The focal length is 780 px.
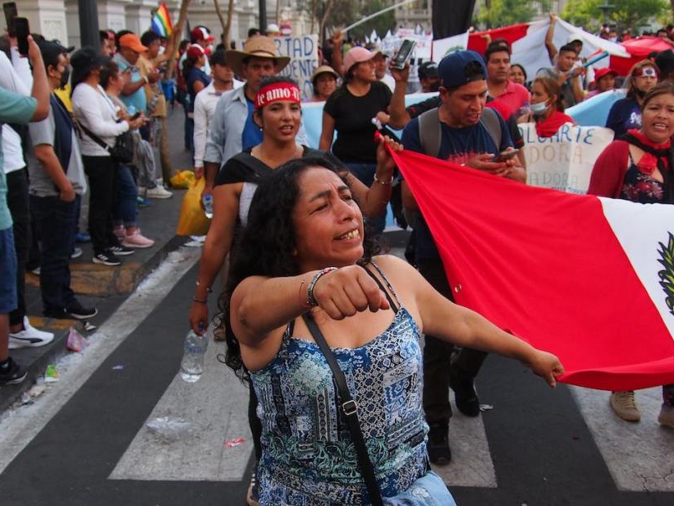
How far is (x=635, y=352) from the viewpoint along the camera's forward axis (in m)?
3.50

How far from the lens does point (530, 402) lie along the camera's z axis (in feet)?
16.4

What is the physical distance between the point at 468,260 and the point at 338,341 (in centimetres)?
194

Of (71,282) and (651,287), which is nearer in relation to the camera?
(651,287)

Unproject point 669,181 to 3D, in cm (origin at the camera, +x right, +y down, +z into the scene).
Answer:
(186, -40, 434)

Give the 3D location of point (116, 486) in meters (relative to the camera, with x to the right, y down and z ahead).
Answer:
(-1.14, 1.20, 4.00)

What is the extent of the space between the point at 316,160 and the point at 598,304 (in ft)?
6.54

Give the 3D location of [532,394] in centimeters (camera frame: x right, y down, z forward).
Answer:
(128, 93, 509)

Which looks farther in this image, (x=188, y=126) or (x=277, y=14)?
(x=277, y=14)

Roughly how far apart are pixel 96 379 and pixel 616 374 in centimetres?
366

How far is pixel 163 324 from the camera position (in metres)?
6.47

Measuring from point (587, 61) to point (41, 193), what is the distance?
9849 millimetres

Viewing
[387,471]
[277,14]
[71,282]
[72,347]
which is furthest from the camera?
[277,14]

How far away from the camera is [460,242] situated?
3.95 meters

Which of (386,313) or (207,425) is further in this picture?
(207,425)

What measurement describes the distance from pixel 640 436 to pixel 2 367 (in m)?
3.91

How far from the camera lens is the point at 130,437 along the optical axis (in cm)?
453

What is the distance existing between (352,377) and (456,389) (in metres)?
2.89

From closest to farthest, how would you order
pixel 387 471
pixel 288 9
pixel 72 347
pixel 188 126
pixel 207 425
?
pixel 387 471, pixel 207 425, pixel 72 347, pixel 188 126, pixel 288 9

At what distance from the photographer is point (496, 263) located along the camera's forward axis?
3896 mm

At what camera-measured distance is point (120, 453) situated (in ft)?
14.2

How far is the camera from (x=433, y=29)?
34.9 feet

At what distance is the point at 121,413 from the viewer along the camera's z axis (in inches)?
191
